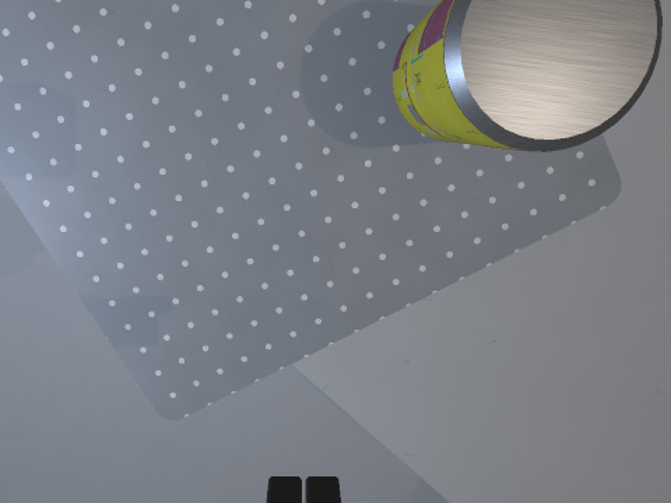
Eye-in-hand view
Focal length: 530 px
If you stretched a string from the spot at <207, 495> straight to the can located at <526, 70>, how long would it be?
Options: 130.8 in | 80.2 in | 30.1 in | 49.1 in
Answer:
49.1 in
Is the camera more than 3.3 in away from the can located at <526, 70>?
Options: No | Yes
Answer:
Yes
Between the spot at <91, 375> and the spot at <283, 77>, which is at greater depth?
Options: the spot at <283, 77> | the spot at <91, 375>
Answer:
the spot at <91, 375>
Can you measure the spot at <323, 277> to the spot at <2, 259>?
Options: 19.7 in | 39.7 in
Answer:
39.7 in
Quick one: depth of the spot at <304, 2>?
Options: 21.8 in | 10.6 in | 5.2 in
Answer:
10.6 in
